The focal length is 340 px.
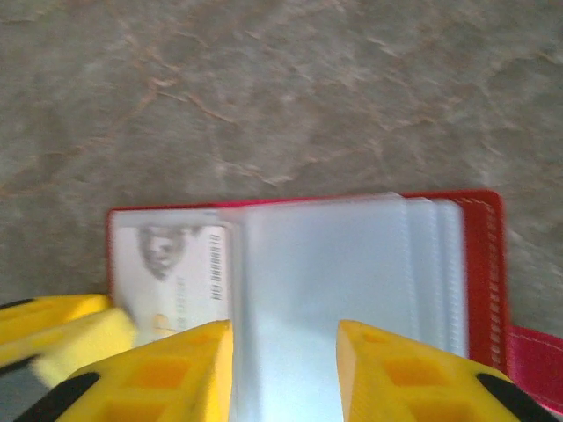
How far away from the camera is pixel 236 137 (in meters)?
0.140

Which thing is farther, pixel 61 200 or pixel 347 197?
pixel 61 200

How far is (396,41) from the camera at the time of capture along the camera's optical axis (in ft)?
0.383

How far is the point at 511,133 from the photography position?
0.104m

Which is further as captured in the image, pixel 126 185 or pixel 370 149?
pixel 126 185

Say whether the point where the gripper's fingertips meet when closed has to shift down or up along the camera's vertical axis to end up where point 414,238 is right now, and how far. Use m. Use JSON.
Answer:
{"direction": "up", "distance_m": 0.026}

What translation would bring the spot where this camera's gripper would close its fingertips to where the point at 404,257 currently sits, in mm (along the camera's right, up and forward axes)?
(37, 20, 14)

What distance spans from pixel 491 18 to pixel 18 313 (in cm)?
21.0

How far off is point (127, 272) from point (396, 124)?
12.3 cm

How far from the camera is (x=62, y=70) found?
0.179m

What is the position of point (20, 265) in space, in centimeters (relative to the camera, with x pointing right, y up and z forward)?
(-14.9, -3.3, 19.1)

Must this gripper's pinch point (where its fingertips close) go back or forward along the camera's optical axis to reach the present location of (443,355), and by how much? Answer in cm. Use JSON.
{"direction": "back", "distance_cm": 2.3}

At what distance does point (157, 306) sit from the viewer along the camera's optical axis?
5.47 inches

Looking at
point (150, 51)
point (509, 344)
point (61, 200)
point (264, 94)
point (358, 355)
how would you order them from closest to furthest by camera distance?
point (358, 355) < point (509, 344) < point (264, 94) < point (150, 51) < point (61, 200)

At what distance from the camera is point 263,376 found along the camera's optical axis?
0.124 meters

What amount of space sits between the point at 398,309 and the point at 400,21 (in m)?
0.096

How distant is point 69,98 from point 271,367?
6.51 inches

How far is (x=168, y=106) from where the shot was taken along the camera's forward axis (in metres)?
0.153

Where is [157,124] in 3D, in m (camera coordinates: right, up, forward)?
(-0.058, 0.038, 0.155)

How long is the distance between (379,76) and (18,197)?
202 millimetres

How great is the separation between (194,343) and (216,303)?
5.3 cm

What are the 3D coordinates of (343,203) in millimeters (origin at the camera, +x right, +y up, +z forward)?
(20, 2, 117)

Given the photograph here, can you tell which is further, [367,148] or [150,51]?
[150,51]

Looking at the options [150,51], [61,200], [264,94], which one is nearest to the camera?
[264,94]

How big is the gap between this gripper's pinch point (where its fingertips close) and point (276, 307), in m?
0.030

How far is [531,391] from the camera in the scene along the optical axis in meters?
0.098

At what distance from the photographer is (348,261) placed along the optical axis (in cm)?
11.4
